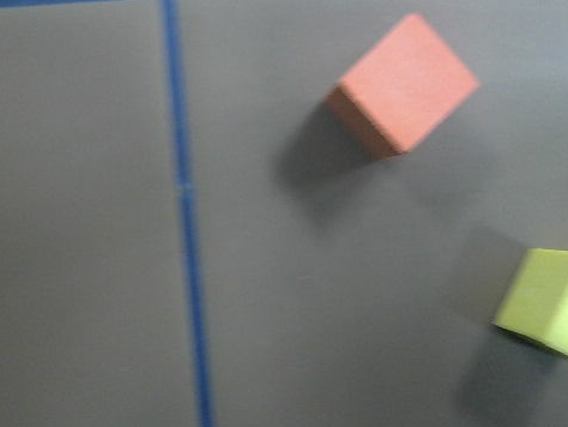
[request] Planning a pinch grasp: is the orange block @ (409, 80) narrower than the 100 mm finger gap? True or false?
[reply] true
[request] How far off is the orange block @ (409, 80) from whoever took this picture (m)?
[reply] around 0.33 m
